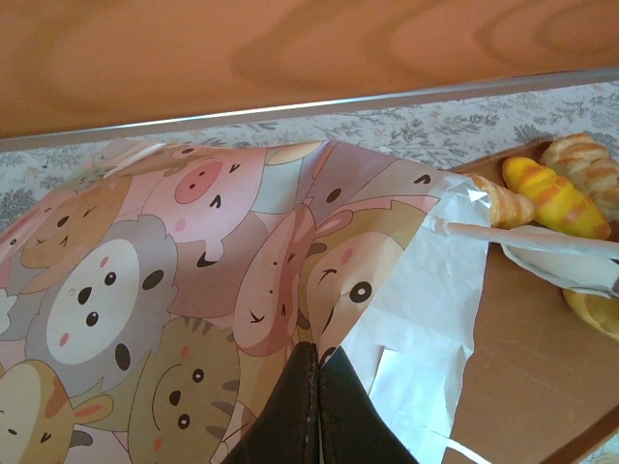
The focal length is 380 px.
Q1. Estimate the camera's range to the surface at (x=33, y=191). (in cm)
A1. approximately 36.9 cm

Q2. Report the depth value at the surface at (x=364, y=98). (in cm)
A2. approximately 51.9 cm

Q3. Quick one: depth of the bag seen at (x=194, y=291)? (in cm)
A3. approximately 15.8 cm

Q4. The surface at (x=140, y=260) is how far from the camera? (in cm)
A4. approximately 17.5 cm

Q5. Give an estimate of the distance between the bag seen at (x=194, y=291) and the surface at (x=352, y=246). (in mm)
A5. approximately 80 mm

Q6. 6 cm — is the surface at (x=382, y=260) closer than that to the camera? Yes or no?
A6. no

